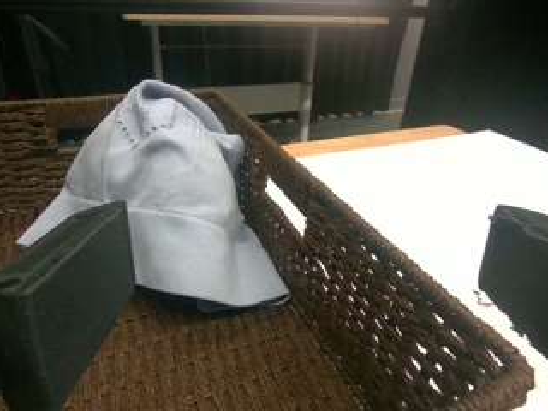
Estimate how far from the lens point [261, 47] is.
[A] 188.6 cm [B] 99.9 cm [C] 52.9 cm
A
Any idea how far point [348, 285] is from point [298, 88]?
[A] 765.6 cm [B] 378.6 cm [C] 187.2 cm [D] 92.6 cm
C
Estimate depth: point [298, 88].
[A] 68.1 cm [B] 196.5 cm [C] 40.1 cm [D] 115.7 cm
B
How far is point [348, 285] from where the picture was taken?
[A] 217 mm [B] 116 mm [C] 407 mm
A
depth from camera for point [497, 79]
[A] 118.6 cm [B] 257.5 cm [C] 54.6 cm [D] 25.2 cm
A
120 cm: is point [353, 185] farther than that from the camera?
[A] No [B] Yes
A
